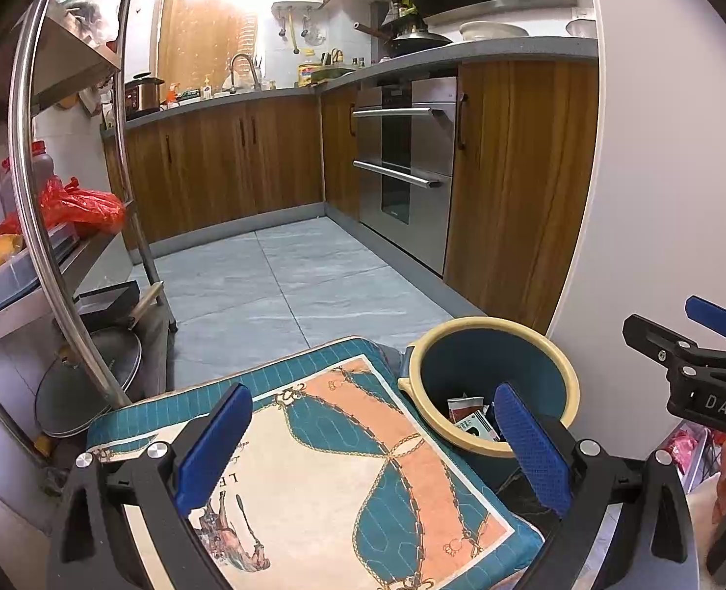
the point at column 178, row 98 camera range:
4.6 ft.
the point at column 327, row 329 camera range:
2.9 ft.
the point at column 402, row 147 camera range:
3.0 ft.
the point at column 426, row 481 camera range:
0.9 ft.
the point at column 181, row 95 camera range:
4.6 ft.
the point at column 355, row 207 camera range:
4.5 ft.
the point at column 173, row 276 depth estimate:
4.0 ft.
